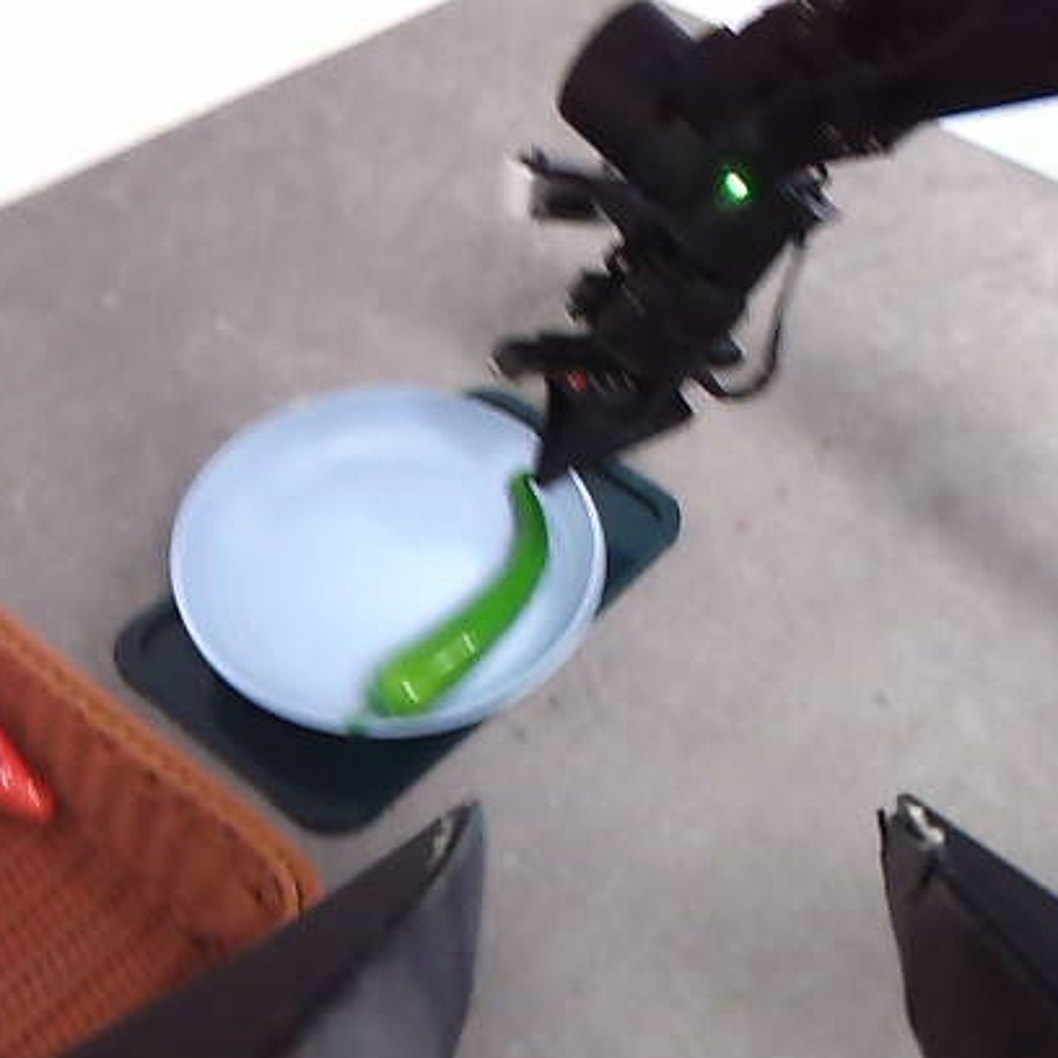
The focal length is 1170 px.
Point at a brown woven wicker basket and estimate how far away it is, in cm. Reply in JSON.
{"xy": [3, 937], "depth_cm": 46.8}
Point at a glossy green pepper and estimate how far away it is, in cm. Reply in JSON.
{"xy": [423, 670], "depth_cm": 55.5}
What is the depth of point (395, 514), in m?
0.636
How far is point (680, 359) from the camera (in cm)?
51.0
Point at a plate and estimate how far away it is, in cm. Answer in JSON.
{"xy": [348, 519], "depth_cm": 63.1}
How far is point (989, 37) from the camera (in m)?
0.400
